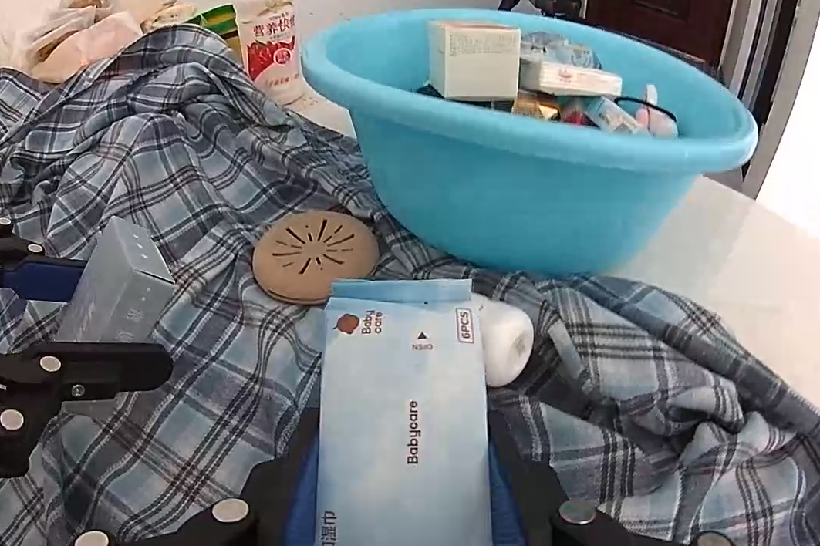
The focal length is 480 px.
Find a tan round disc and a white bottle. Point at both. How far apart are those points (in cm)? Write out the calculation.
Tan round disc: at (315, 256), depth: about 29.7 cm
White bottle: at (507, 339), depth: about 20.6 cm
Difference in the image plane: about 11.0 cm
Depth difference = 29.7 - 20.6 = 9.1 cm
Total distance = sqrt(difference in the image plane^2 + depth difference^2) = sqrt(11.0^2 + 9.1^2) = 14.3 cm
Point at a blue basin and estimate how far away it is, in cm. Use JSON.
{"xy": [523, 183], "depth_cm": 21.3}
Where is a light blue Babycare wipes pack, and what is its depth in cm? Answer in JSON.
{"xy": [404, 447], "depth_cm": 10.2}
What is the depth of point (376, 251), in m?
0.300
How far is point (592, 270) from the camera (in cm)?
27.1
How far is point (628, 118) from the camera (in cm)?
28.3
